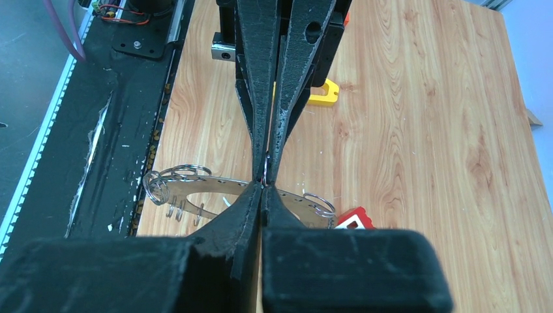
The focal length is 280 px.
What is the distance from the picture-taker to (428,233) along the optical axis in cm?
44.2

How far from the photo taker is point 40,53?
1.237 ft

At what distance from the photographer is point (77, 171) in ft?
1.12

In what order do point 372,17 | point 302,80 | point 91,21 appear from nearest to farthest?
point 302,80 → point 91,21 → point 372,17

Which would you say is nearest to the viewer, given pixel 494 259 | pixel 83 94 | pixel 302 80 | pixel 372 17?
pixel 302 80

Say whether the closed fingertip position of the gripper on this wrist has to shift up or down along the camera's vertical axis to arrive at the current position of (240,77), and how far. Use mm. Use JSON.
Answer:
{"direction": "up", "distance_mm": 68}

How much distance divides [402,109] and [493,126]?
0.704ft

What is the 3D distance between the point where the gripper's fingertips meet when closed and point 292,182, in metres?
0.27

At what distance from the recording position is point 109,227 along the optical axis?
335mm

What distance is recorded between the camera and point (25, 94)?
0.35 meters

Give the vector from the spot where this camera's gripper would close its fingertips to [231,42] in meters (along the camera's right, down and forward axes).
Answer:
(-0.022, -0.092, 0.034)

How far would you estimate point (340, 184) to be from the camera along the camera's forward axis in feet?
1.41

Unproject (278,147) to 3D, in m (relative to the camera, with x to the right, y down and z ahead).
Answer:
(0.003, -0.004, 0.143)

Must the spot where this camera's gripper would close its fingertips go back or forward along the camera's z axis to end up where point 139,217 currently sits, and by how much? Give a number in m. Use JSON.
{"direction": "forward", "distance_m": 0.199}

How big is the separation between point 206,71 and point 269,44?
0.33 m

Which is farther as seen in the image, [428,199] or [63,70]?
[428,199]

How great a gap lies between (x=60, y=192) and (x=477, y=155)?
0.67 metres

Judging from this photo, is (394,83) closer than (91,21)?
No

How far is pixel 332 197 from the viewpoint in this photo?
0.42 m

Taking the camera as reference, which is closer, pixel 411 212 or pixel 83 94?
pixel 83 94

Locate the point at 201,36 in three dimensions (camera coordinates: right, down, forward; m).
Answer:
(-0.116, -0.191, 0.452)

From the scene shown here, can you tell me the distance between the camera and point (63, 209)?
0.33m

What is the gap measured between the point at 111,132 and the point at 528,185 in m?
0.73

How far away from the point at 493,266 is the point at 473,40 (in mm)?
484

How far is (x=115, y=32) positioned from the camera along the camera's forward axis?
41.0 centimetres

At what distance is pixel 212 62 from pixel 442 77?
17.95 inches

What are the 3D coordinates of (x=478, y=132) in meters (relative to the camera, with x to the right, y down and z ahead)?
(0.401, -0.043, 0.541)
